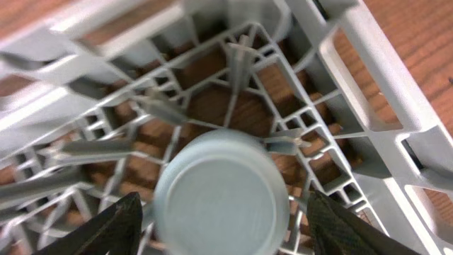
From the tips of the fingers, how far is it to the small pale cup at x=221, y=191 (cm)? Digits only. 0.9
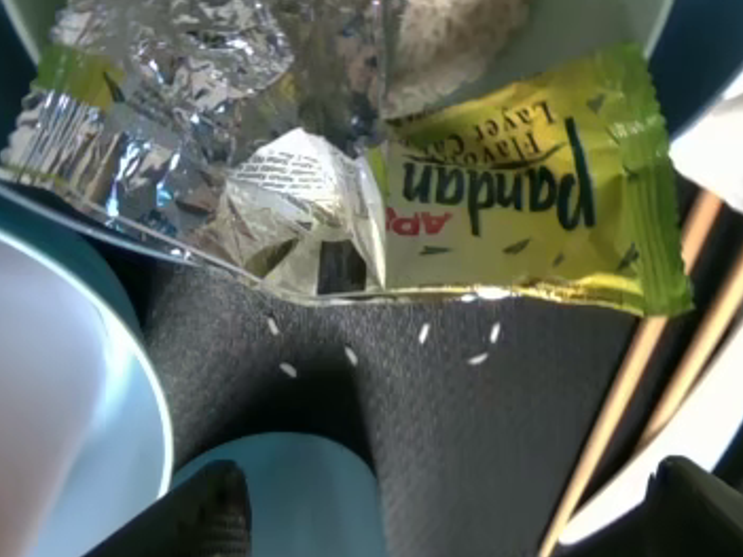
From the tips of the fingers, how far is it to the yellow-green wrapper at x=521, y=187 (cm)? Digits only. 6.2
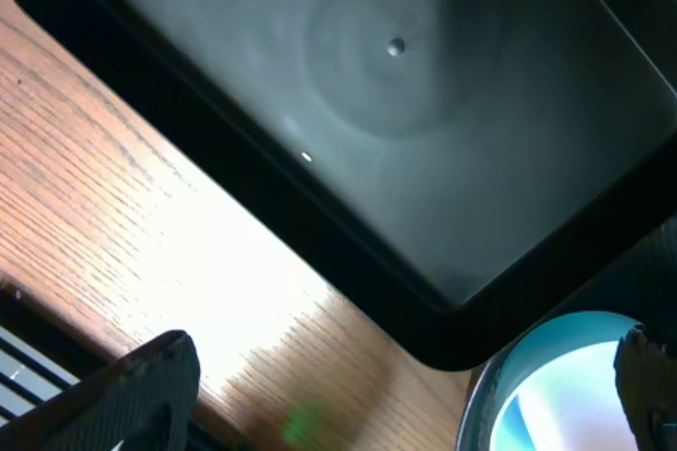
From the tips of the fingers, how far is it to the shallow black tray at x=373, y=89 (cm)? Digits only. 16.4
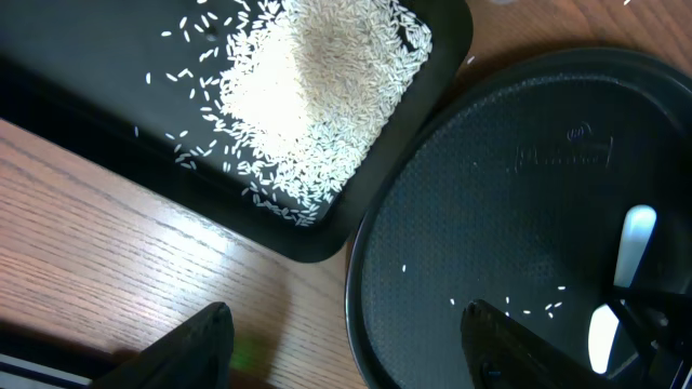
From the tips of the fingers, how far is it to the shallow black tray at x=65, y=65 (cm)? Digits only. 23.1
